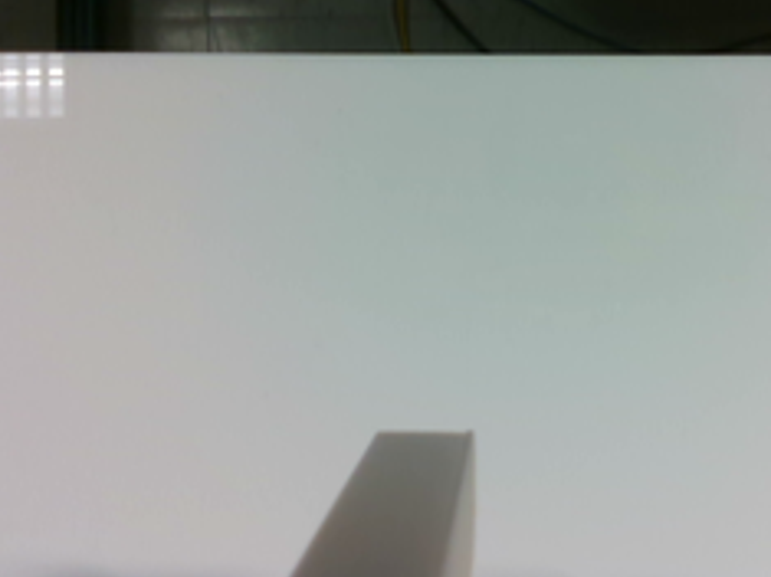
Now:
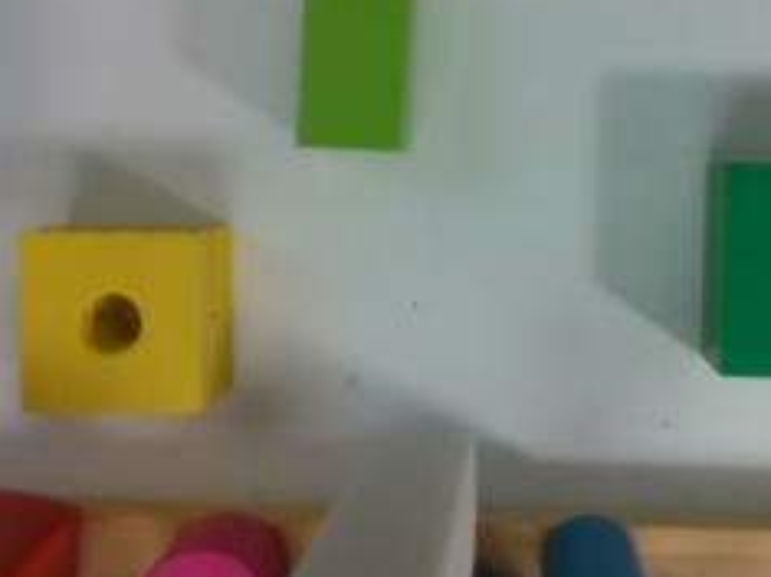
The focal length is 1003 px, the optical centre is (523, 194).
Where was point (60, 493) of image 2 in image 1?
out of view
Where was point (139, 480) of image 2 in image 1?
out of view
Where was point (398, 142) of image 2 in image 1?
out of view
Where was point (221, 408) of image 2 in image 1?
out of view
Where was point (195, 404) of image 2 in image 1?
out of view
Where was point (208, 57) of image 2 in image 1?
out of view
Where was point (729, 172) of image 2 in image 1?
out of view
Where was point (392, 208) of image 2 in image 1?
out of view
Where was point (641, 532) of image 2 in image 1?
out of view
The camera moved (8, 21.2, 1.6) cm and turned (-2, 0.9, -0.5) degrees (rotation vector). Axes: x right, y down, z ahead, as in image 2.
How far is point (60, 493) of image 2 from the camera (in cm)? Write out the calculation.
In image 1: out of view, so can't triangulate
Estimated depth ≈ 31.0 cm
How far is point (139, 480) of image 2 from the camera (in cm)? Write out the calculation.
In image 1: out of view, so can't triangulate
Estimated depth ≈ 31.0 cm
